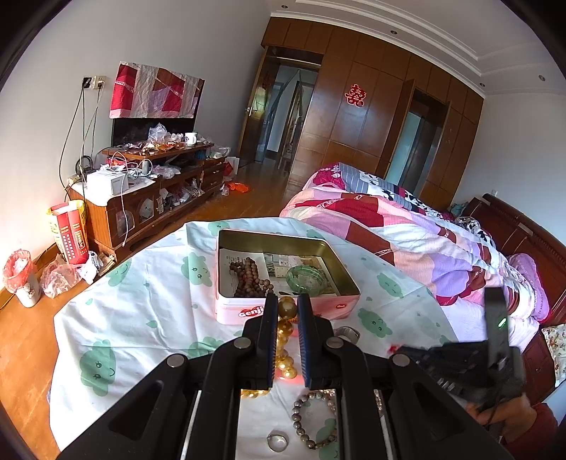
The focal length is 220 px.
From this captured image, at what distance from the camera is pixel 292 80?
10.557ft

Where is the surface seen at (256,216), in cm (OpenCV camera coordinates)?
(-25.4, -24.8, 191.8)

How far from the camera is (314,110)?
8.579 ft

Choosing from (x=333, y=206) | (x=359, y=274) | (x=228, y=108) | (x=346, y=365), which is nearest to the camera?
(x=346, y=365)

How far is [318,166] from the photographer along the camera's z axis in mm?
2981

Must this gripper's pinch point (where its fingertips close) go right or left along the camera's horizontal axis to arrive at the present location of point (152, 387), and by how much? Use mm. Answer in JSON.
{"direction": "left", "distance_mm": 42}

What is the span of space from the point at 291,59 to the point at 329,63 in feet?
2.718

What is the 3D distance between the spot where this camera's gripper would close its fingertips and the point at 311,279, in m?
0.216

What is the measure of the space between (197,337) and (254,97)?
131.18 inches

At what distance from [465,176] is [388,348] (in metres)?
3.678

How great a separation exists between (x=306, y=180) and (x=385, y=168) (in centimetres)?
117.0

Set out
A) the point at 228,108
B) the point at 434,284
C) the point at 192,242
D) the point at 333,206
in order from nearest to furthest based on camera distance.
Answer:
the point at 192,242
the point at 434,284
the point at 333,206
the point at 228,108

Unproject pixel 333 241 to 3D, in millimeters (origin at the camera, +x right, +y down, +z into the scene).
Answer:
(110, -6, 486)

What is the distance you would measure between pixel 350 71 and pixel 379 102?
23.24 inches

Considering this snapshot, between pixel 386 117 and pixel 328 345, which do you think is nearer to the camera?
pixel 328 345

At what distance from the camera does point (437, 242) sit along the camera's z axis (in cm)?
70.4

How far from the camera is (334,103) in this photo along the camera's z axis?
2.493 meters

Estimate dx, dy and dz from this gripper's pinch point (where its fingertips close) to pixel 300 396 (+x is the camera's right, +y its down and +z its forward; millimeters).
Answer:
(16, 122, 53)

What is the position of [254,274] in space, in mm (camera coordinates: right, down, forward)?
(-43, 44, 306)

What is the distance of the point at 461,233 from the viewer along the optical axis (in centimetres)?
103.1

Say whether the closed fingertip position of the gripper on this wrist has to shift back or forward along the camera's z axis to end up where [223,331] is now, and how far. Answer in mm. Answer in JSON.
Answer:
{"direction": "forward", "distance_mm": 103}

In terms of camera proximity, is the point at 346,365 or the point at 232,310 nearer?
the point at 346,365

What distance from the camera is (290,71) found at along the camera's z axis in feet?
10.047

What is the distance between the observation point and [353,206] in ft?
2.974

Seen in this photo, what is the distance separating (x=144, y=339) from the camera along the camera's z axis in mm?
178

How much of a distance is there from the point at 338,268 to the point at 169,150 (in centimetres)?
126.9
